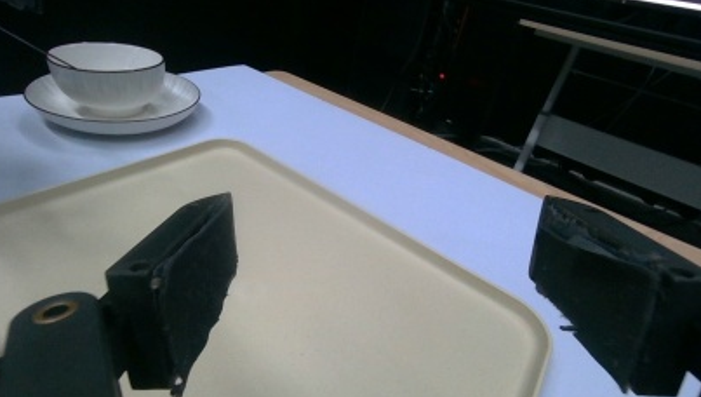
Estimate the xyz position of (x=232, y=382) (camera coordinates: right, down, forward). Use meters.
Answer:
(-0.068, 0.105, 0.214)

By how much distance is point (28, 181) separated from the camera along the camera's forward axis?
0.326m

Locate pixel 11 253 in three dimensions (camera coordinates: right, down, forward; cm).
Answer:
(-23.7, 3.8, 25.9)

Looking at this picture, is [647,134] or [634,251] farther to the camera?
[647,134]

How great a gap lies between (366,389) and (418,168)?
30.6 centimetres

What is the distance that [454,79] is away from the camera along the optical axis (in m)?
2.009

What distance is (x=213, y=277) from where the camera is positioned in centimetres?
8.6

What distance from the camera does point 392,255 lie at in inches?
12.99

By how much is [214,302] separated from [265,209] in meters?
0.268

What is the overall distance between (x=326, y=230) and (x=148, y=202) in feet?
0.520

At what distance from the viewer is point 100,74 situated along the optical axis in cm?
38.6

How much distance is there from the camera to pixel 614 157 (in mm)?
1550

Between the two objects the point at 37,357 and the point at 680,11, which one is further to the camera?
the point at 680,11

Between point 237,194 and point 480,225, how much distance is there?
0.820 feet

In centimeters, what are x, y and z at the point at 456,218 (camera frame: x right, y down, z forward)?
(11.1, 2.1, 40.0)

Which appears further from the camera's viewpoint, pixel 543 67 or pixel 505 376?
pixel 543 67

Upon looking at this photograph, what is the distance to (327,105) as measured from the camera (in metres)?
0.602

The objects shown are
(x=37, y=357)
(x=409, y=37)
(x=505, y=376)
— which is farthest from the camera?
(x=409, y=37)

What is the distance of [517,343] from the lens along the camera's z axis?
0.273m

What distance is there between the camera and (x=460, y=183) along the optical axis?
46.5 cm

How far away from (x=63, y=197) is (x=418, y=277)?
12.03 inches

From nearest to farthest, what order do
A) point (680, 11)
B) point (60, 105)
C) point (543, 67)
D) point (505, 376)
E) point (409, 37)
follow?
point (505, 376)
point (60, 105)
point (680, 11)
point (543, 67)
point (409, 37)

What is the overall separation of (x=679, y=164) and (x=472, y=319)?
1624 mm
